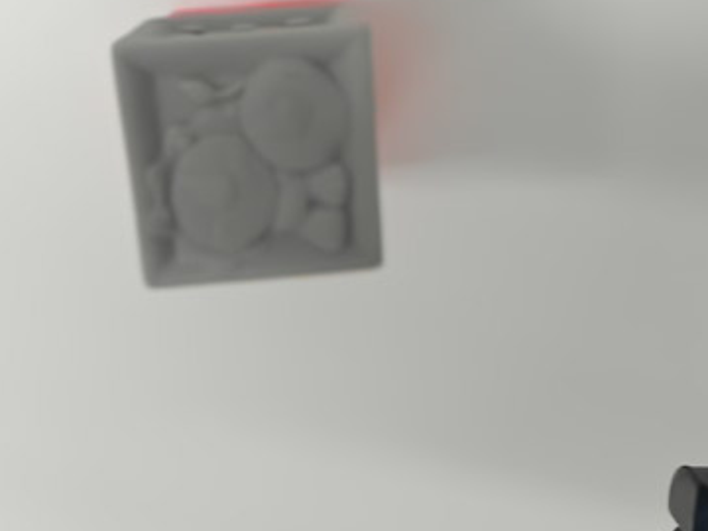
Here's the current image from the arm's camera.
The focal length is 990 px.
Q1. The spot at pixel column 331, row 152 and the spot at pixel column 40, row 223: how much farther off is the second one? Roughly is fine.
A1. 4in

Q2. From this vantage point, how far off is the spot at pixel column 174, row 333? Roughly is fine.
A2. 13in

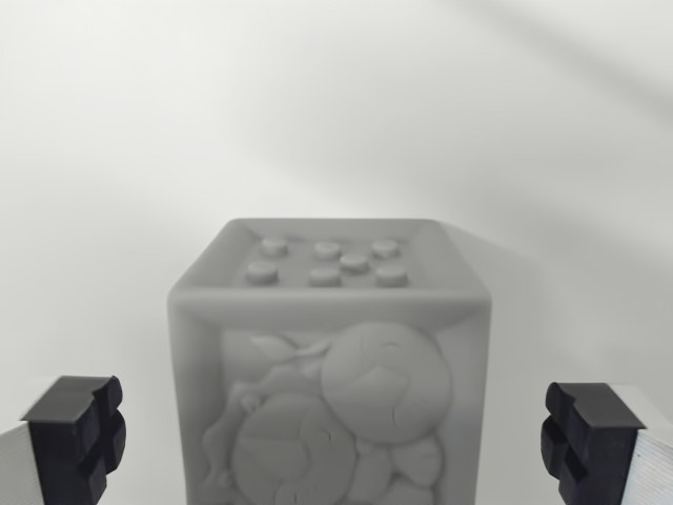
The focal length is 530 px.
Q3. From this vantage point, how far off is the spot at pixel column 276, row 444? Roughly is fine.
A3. 4in

